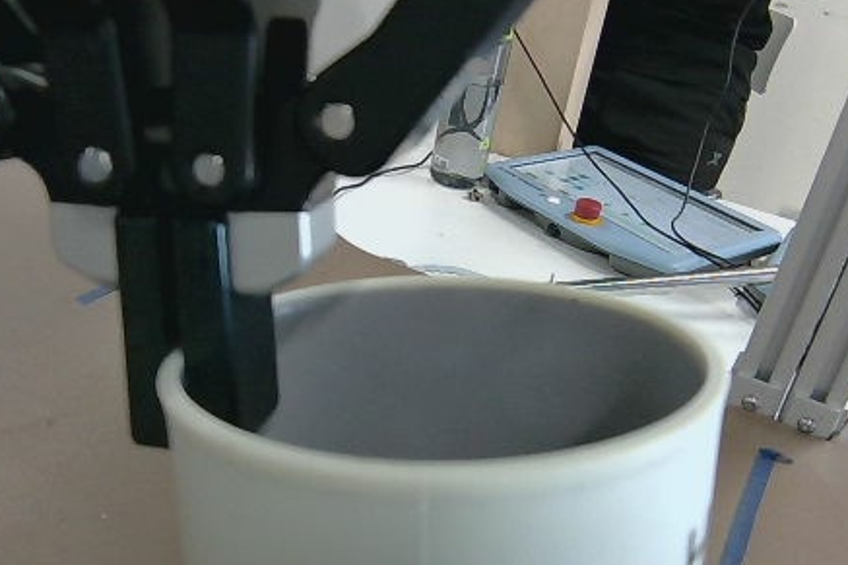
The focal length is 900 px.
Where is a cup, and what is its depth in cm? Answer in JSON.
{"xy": [445, 560], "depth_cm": 9.3}
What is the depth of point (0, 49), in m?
0.14
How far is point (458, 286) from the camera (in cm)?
16.2
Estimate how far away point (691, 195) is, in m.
1.10
